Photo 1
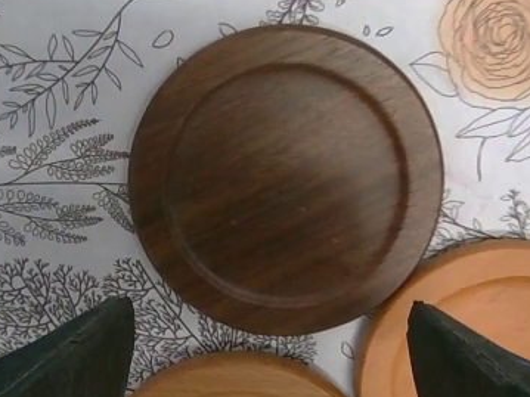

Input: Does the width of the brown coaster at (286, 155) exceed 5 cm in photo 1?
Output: yes
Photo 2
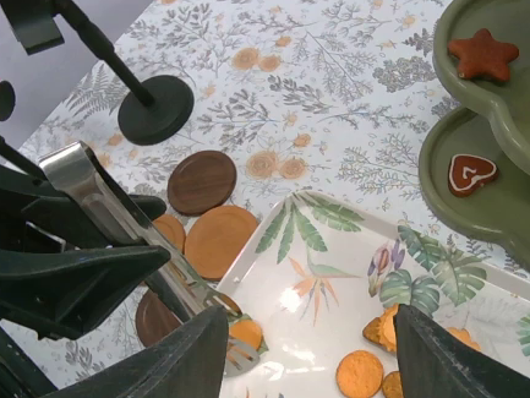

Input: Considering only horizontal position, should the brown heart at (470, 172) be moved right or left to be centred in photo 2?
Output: left
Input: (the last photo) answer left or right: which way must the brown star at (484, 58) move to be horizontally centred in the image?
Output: left
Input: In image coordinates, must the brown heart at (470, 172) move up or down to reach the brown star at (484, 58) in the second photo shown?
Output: up
